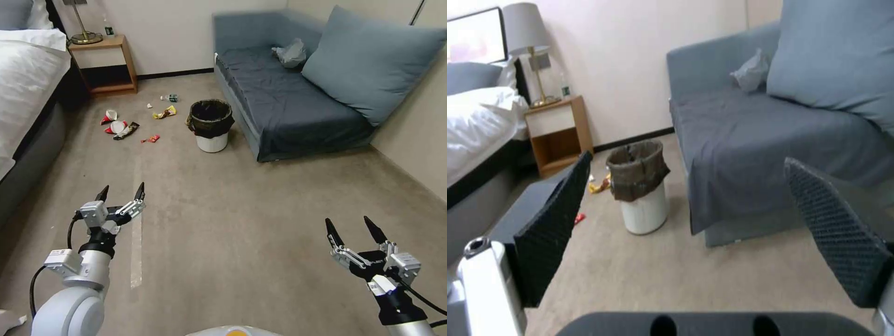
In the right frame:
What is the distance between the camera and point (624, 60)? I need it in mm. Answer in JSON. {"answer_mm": 1976}
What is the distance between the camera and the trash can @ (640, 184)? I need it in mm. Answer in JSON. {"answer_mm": 912}
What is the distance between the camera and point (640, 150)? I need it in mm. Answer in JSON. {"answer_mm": 1108}
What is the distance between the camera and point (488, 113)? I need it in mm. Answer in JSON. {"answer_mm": 1397}
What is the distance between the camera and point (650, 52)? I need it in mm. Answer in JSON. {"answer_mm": 1978}
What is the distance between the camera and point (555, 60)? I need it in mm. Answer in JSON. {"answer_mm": 1923}
